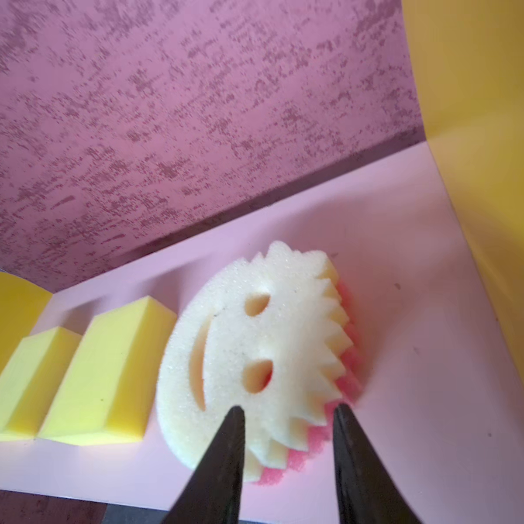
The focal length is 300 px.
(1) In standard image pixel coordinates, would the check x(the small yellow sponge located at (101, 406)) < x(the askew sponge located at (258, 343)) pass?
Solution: yes
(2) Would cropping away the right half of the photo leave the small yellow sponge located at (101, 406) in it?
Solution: yes
